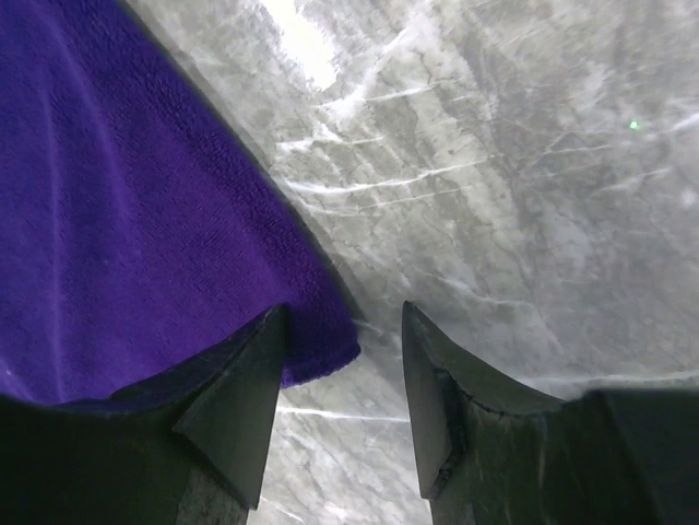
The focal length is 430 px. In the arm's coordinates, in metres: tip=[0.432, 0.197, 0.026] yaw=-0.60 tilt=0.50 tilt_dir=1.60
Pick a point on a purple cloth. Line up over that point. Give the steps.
Purple cloth: pixel (149, 240)
Going straight down, the gripper lands at: (350, 301)
Gap right in the picture ≈ -0.082 m
Gap up in the picture ≈ 0.014 m
Picture right, in the arm's axes = (cos(yaw), sin(yaw)) = (cos(-0.60), sin(-0.60)) = (0.825, -0.565)
Picture up, in the arm's axes = (-sin(yaw), cos(yaw)) = (0.565, 0.825)
Move = gap right × picture right + gap up × picture up = -0.082 × (0.825, -0.565) + 0.014 × (0.565, 0.825) = (-0.060, 0.058) m
Target = tip + move = (0.432, 0.197) + (-0.060, 0.058) = (0.372, 0.255) m
Distance to move = √((-0.060)² + 0.058²) = 0.083 m
Lined up before moving (within 0.02 m)? 0.083 ≥ 0.02, so no
